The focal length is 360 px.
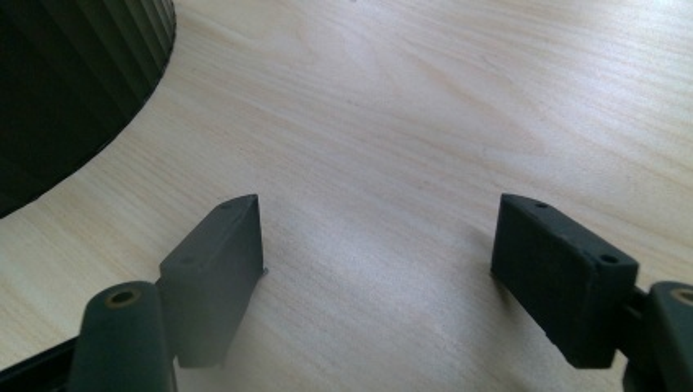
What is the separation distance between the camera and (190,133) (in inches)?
5.91

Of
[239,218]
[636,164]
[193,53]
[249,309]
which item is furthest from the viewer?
[193,53]

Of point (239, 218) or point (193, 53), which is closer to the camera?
point (239, 218)

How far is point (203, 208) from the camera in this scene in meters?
0.133

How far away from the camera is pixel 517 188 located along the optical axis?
0.133 meters

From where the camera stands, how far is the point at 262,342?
0.110 metres

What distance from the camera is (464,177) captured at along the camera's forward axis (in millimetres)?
136

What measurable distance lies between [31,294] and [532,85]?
0.211 metres

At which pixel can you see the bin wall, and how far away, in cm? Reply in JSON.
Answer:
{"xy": [72, 80], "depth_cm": 13.1}

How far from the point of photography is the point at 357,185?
13.6cm

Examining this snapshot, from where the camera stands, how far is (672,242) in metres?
0.121

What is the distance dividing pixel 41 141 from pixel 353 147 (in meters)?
0.118

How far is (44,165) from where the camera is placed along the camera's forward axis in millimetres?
137

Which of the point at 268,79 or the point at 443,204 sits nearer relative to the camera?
the point at 443,204

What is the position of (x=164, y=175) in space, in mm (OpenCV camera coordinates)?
(-72, -8, 141)

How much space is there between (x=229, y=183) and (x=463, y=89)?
108 millimetres

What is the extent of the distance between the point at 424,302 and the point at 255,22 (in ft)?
0.524

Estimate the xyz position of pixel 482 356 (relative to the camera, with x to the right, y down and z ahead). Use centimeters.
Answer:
(4.1, 4.9, 10.7)
